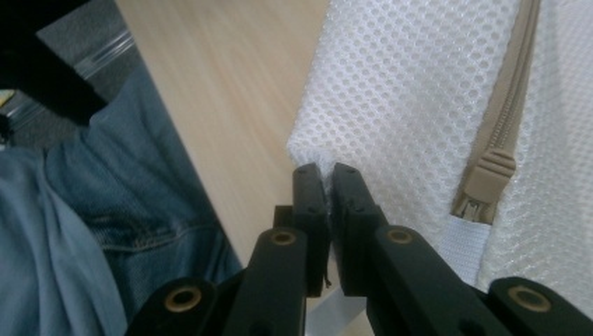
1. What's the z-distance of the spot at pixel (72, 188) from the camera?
25.0 centimeters
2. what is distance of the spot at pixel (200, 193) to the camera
28.0 centimeters
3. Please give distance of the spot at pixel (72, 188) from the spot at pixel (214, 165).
13.6 centimeters
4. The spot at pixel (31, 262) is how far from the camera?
19.6 centimeters
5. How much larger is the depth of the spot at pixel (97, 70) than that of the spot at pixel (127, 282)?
116.0 centimeters
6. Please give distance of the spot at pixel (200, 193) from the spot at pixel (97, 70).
145.5 centimeters
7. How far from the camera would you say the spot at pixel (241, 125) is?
21.6 centimeters
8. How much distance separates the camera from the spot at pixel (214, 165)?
21.2 centimeters
